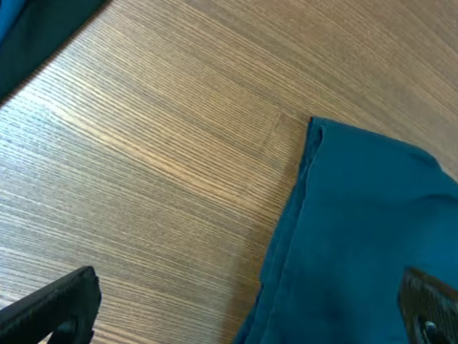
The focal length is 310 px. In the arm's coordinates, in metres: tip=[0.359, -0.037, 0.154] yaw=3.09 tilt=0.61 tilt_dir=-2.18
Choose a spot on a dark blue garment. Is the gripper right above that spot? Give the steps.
Dark blue garment: pixel (381, 216)
Going straight down, the gripper lands at: (177, 223)
Error right in the picture ≈ 0.206 m
Error up in the picture ≈ 0.003 m
Picture right, in the arm's axes = (cos(yaw), sin(yaw)) = (cos(3.09), sin(3.09)) = (-0.999, 0.052)
Picture up, in the arm's axes = (-sin(yaw), cos(yaw)) = (-0.052, -0.999)
Move = error right · picture right + error up · picture up = 0.206 · (-0.999, 0.052) + 0.003 · (-0.052, -0.999) = (-0.206, 0.008) m
Goal = tip + move = (0.359, -0.037) + (-0.206, 0.008) = (0.153, -0.029) m
Length of the move = √((-0.206)² + 0.008²) = 0.206 m
Lined up (within 0.02 m)? 0.206 ≥ 0.02, so no
